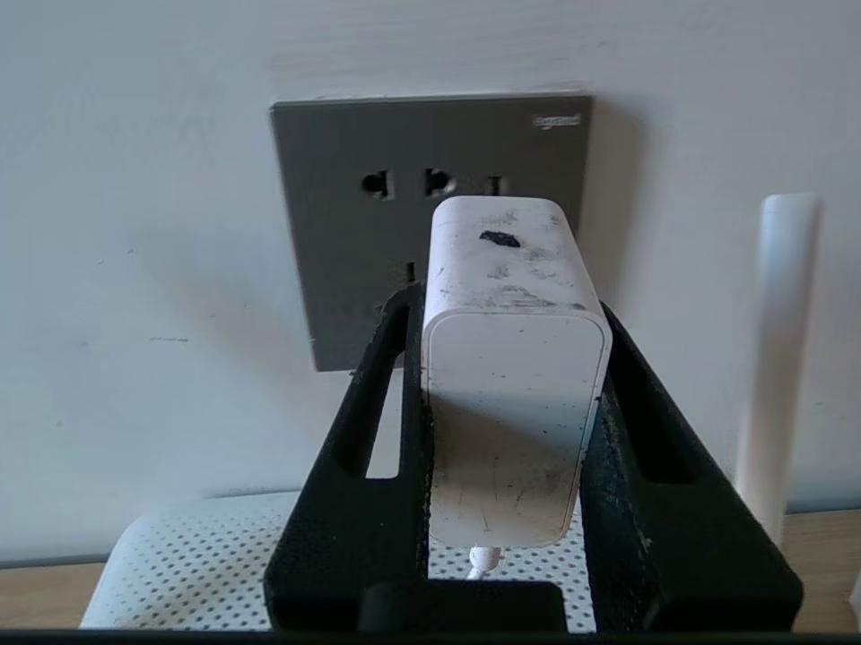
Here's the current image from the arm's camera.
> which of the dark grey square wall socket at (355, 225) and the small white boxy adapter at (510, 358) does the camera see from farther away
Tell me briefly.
the dark grey square wall socket
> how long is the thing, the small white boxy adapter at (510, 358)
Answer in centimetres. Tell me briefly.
I'd guess 7.2 cm.
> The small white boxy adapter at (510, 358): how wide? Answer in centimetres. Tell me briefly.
3.0 cm
